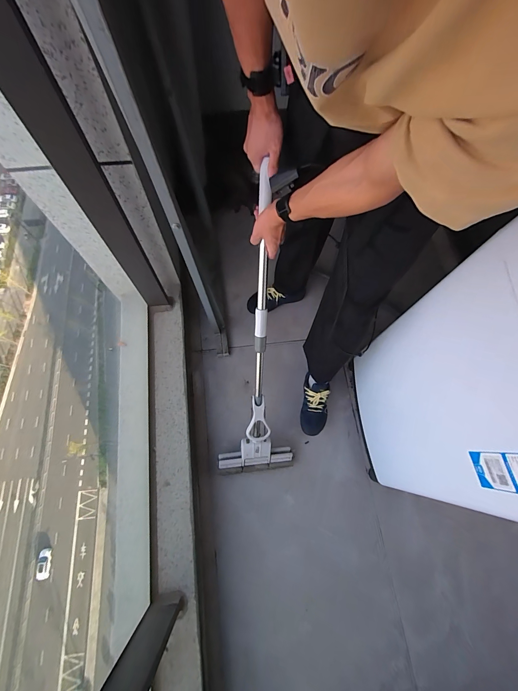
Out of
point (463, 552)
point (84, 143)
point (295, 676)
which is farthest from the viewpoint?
point (463, 552)

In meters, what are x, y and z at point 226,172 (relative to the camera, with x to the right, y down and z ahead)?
(-0.166, -0.873, 1.480)

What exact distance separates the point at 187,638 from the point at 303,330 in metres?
1.129

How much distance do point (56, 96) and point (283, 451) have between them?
3.600 ft

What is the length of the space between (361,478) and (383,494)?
0.091 meters

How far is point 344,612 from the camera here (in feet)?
3.238

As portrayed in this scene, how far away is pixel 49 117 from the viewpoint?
1.607 feet

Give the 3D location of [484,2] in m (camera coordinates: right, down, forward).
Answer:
(0.099, -0.150, 0.129)

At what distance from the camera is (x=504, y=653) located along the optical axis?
3.225 ft

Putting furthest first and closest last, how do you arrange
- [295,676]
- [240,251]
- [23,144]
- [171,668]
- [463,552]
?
1. [240,251]
2. [463,552]
3. [295,676]
4. [171,668]
5. [23,144]

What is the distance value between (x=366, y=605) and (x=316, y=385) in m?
0.751

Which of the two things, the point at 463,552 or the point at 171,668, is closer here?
the point at 171,668

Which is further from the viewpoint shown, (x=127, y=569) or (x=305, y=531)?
(x=305, y=531)

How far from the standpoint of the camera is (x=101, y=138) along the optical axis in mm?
634

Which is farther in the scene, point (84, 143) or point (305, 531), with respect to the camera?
point (305, 531)

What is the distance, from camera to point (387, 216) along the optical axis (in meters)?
0.531

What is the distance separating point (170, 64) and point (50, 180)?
1.620 feet

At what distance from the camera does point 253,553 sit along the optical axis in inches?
40.72

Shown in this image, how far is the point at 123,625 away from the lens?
2.586 ft

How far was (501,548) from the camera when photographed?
1.059 meters

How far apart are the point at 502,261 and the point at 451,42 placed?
462 millimetres

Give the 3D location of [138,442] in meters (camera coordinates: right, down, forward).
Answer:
(-0.420, 0.339, 1.027)

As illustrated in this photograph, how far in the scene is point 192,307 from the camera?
129.8cm
